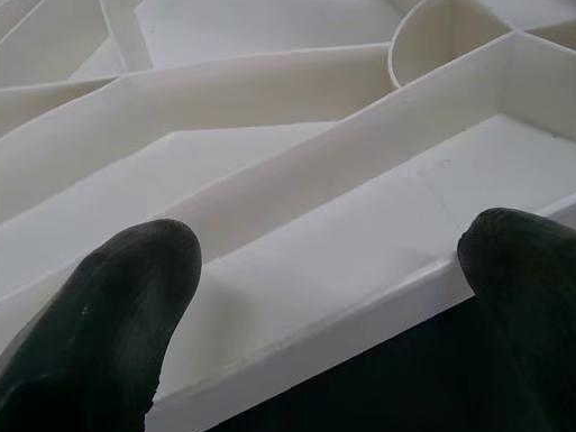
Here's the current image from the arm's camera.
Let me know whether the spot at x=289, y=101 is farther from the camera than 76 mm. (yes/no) yes
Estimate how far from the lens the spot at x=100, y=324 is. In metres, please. ~0.063 m
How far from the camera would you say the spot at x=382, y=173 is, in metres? ~0.138 m
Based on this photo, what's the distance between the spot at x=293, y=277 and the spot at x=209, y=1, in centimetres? ~13.2 cm
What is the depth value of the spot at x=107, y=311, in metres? ~0.065 m
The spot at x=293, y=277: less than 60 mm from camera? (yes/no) no
